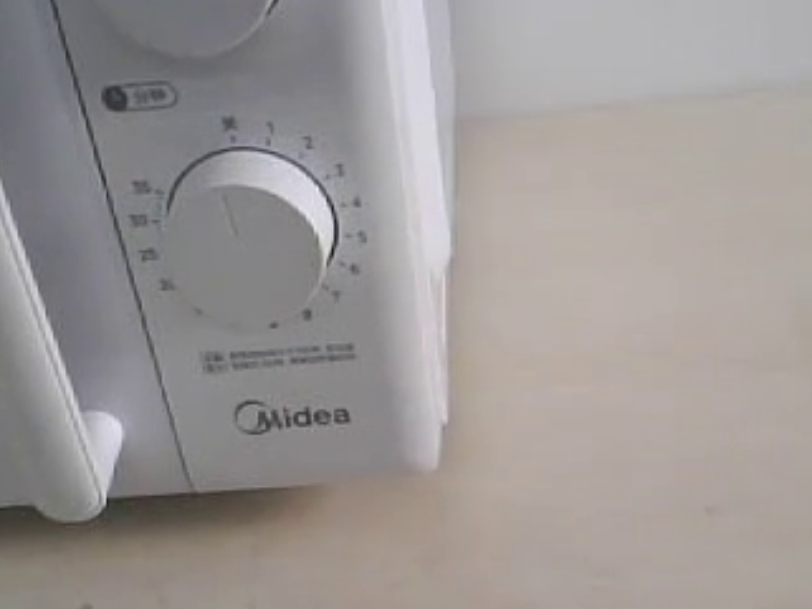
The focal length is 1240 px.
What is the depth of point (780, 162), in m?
0.59
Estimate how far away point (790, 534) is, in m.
0.39
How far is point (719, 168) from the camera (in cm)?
59.4
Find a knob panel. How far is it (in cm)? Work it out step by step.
Location: (244, 236)
Edges: (251, 150), (251, 327)
Span in pixels = 327 - 150 = 177 px
Actual span ≈ 4.9 cm
Distance = focal length × actual span / span in pixels = 1240 × 4.9 / 177 = 34.3 cm
